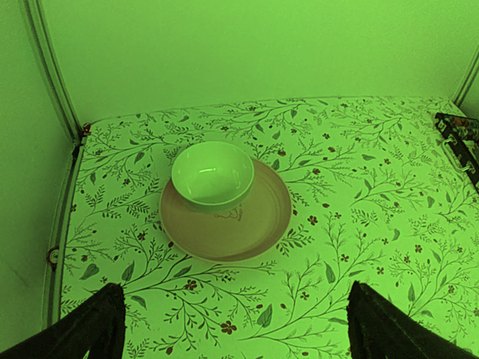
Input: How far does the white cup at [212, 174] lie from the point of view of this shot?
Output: 423mm
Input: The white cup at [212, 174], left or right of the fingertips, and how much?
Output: 38mm left
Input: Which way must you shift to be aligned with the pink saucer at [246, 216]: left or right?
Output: Right
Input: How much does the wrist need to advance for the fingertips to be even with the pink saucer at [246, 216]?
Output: 270mm
